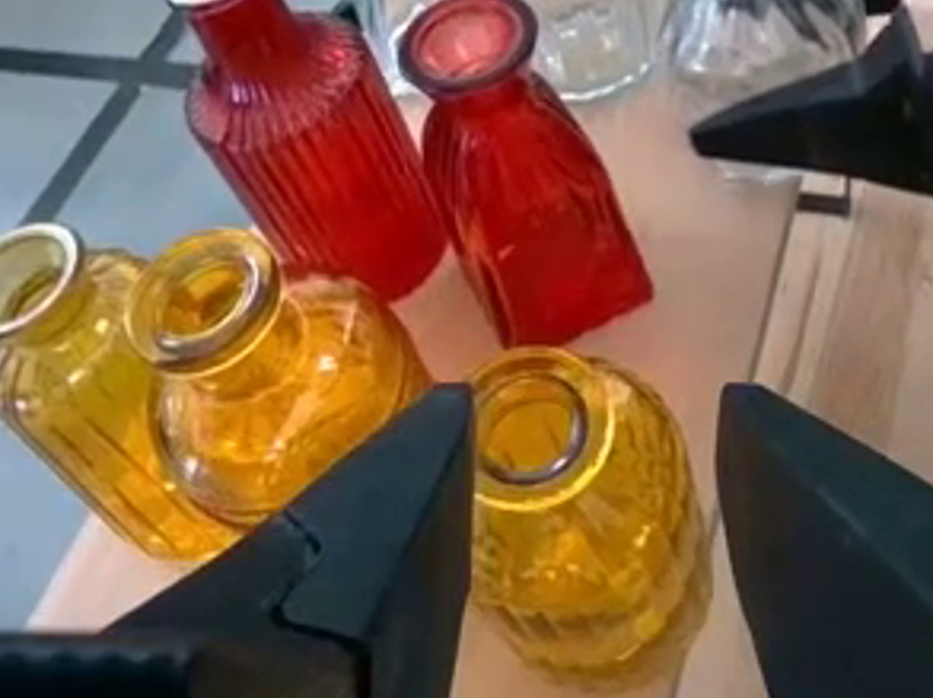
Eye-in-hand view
- How much is the width of the red vase at x=514, y=164 in metres? Reply in plain English.
- Side to side, the width of the red vase at x=514, y=164 is about 0.044 meters.
- Say the depth of the amber vase at x=46, y=288. Answer in metres. Reply in plain English.
- The image puts the amber vase at x=46, y=288 at a depth of 0.255 meters.
